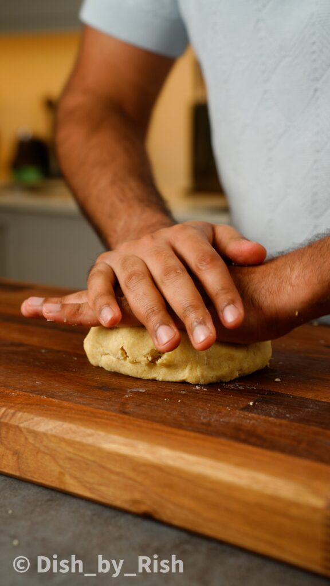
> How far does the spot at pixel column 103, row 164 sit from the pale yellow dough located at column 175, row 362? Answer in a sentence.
In the real scene, the pale yellow dough located at column 175, row 362 and the spot at pixel column 103, row 164 are separated by 13.4 inches, point to point.
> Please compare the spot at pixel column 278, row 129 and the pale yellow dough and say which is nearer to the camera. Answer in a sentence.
Of the spot at pixel column 278, row 129 and the pale yellow dough, nearest the camera position is the pale yellow dough.
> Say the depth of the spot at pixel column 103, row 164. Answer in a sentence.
The spot at pixel column 103, row 164 has a depth from the camera of 39.1 inches.
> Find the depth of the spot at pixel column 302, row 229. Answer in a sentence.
Along the camera's viewing axis, the spot at pixel column 302, row 229 is 35.0 inches out.
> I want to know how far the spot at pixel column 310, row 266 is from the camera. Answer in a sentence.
The depth of the spot at pixel column 310, row 266 is 27.5 inches.
